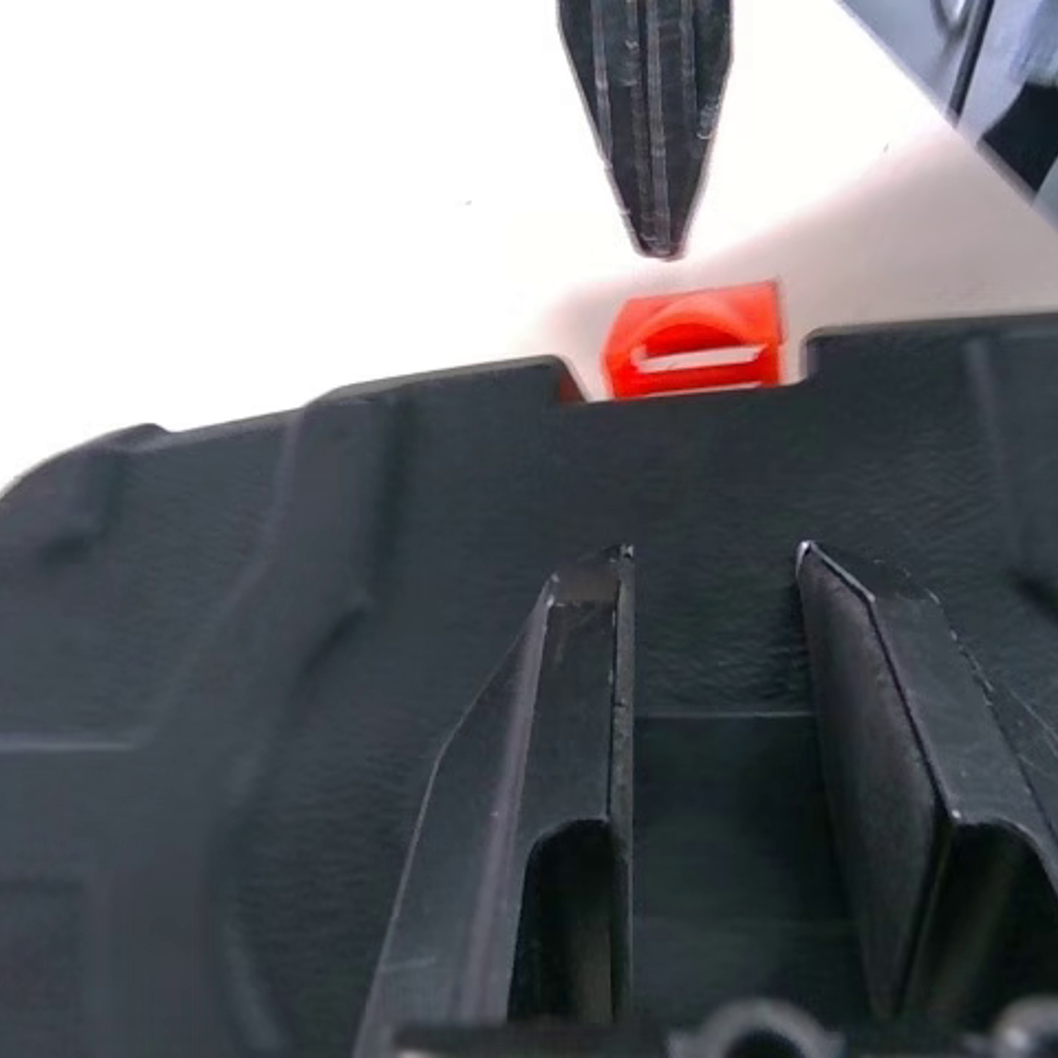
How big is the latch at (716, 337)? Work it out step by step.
Physical span ≈ 2.8 cm
Edge pixels: (601, 349), (783, 331)
Span in pixels = √((783 - 601)² + (349 - 331)²) = 183 px
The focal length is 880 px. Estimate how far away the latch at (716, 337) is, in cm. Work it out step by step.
Distance from the camera = focal length × physical span / span in pixels = 880 × 2.8 / 183 = 13.5 cm
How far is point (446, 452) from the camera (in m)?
0.132
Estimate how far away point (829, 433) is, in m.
0.120
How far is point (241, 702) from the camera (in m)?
0.112
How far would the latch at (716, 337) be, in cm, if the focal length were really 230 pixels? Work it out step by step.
Distance from the camera = focal length × physical span / span in pixels = 230 × 2.8 / 183 = 3.5 cm
